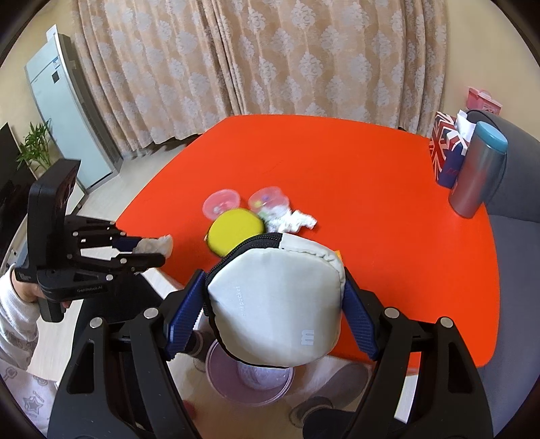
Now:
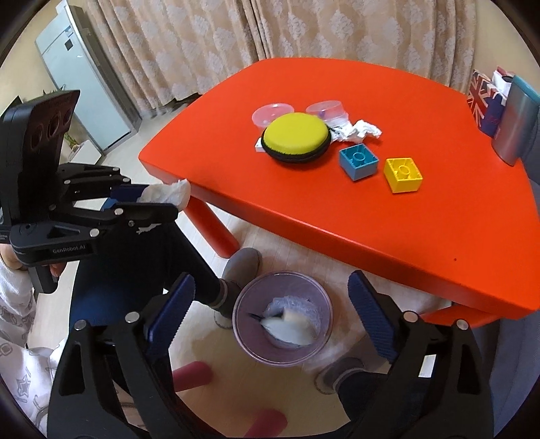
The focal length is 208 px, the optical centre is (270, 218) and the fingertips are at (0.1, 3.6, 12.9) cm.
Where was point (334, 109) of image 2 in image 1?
[275, 199]
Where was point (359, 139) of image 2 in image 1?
[294, 232]
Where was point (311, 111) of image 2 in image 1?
[253, 201]
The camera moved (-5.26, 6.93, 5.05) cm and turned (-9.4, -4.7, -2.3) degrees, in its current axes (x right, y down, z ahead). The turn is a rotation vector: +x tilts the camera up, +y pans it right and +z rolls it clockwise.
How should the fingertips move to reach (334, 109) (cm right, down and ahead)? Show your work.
In image 1: (275, 199)
Lens distortion: too large to triangulate
Depth ≈ 23.3 cm
Right of the camera ≈ 8.3 cm
Down from the camera ≈ -14.1 cm
Offset = (right, down, depth) − fingertips = (8.3, -14.1, 23.3) − (0.1, 3.6, 12.9) = (8.2, -17.7, 10.4) cm
Is that point where the fingertips would close? no
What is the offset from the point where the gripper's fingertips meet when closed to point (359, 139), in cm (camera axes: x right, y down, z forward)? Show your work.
In image 1: (294, 232)
Lens distortion: too large to triangulate
Depth ≈ 22.2 cm
Right of the camera ≈ 10.9 cm
Down from the camera ≈ -9.6 cm
Offset = (right, down, depth) − fingertips = (10.9, -9.6, 22.2) − (0.1, 3.6, 12.9) = (10.8, -13.2, 9.3) cm
Is that point where the fingertips would close? no
